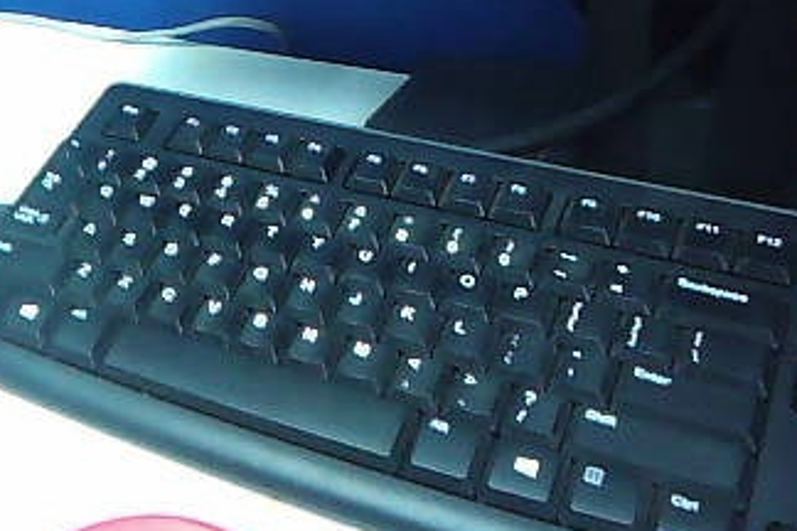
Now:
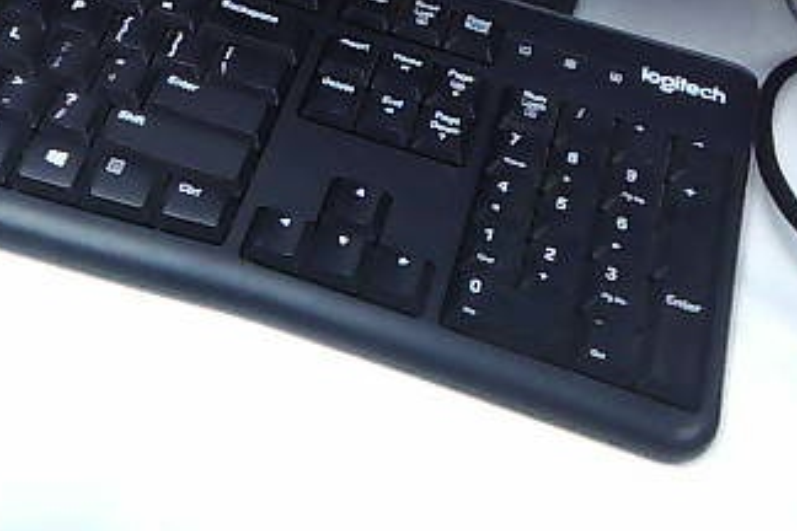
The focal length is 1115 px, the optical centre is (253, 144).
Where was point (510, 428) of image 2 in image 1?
out of view
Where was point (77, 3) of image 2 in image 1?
[519, 291]
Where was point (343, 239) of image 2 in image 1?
out of view
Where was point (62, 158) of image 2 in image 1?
[533, 467]
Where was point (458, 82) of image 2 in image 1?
out of view
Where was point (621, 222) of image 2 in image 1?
out of view
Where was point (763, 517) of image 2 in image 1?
out of view
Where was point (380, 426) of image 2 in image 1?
out of view
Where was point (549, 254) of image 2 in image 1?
out of view
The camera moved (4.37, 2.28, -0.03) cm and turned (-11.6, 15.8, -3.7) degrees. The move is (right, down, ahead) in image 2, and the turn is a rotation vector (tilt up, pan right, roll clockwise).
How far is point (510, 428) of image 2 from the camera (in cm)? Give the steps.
Same point in image 1: out of view, so can't triangulate
Depth by eye ≈ 33.0 cm
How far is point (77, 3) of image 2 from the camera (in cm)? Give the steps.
Same point in image 1: (519, 291)
Lens distortion: small
With the camera's turn undone = (519, 291) rotated by (11.6, -15.8, 3.7) degrees = (203, 69)
Shift in x = 203 - 77 = 126 px
Pixels from centre = 203 - 253 = -50 px
Depth = (focal length * move right - pixels from centre * move ahead) / shift = (1115 * 4.37 - (-50) * (-0.03)) / 126 = (4872.55 - 1.5) / 126 = 4871.05 / 126 = 38.7 cm
